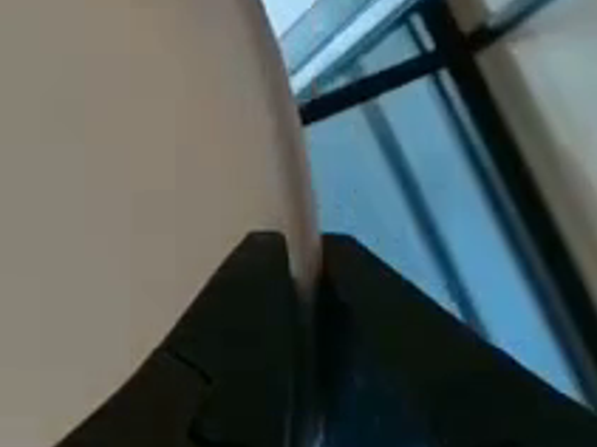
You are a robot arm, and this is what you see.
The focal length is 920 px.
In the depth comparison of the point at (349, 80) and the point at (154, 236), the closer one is the point at (154, 236).
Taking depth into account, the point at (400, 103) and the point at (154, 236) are 0.399 metres apart.
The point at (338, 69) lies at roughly 0.324 metres from the camera.
